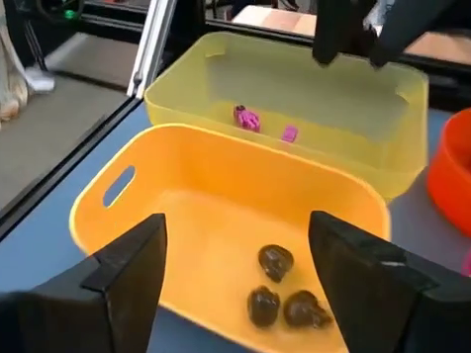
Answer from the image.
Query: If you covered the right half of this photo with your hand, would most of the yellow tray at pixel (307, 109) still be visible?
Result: no
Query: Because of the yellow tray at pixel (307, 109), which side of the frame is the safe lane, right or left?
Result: left
